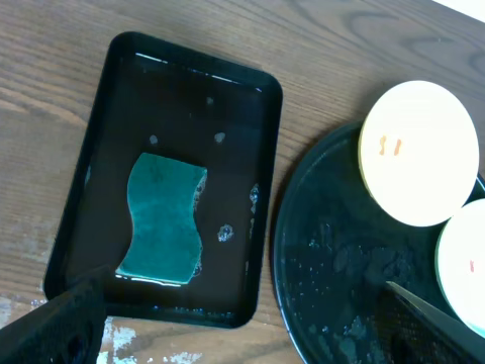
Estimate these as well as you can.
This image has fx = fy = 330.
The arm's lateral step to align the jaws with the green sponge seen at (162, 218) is 0.08 m left.
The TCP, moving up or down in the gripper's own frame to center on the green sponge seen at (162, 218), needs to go 0.10 m down.
